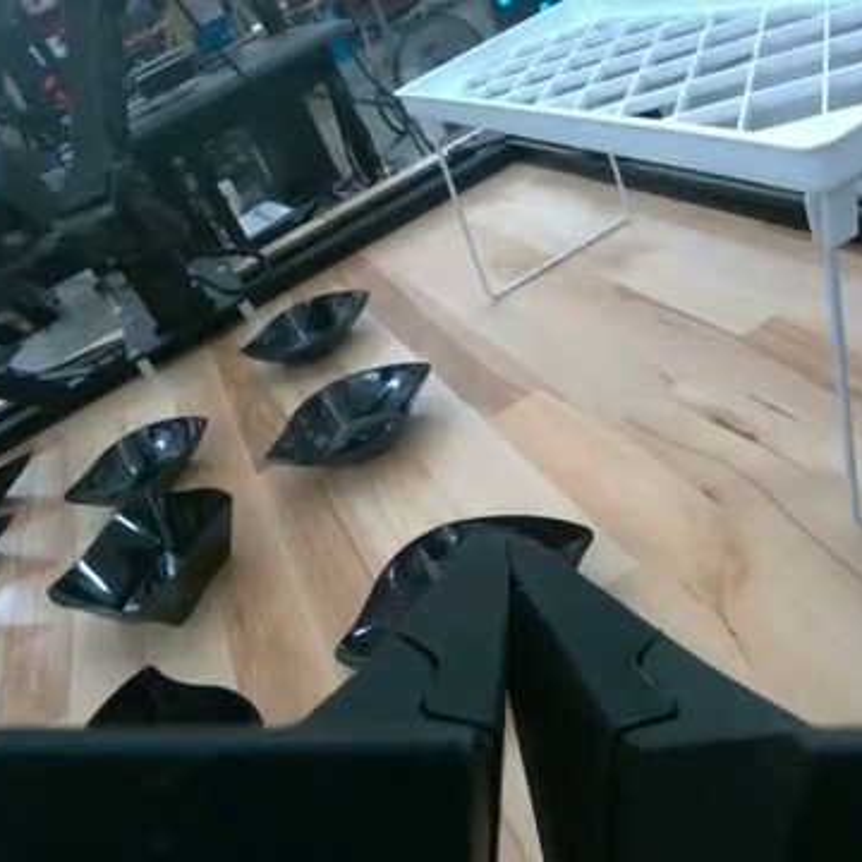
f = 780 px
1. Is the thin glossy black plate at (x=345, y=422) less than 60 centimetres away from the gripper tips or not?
yes
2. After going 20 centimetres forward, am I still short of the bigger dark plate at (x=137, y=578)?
yes
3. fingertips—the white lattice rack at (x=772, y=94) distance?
22.9 centimetres
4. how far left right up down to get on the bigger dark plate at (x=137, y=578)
left 17.9 centimetres, down 17.7 centimetres
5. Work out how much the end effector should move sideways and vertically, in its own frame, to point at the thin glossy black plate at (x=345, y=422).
left 6.3 centimetres, down 10.4 centimetres
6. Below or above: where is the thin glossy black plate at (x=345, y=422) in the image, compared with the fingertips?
above
